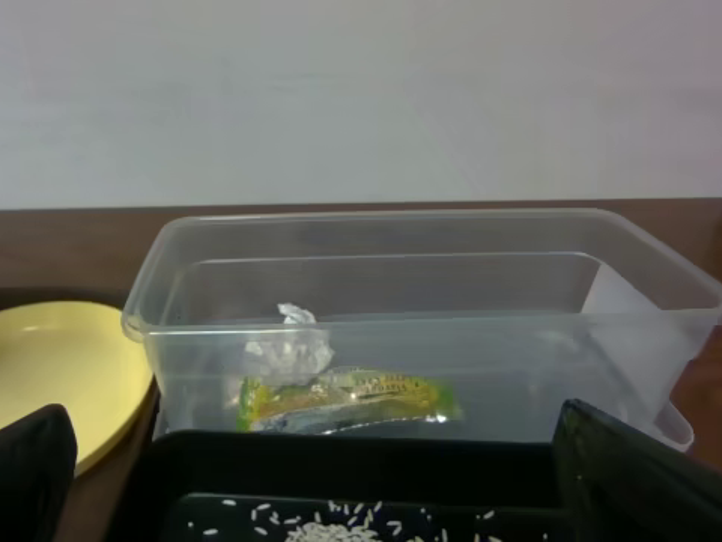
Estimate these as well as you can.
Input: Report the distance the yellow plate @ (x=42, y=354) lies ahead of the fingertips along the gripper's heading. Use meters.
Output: 0.235 meters or so.
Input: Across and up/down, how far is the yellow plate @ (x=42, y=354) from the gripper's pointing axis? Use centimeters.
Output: The gripper should go 20.0 centimeters left and 14.1 centimeters down.
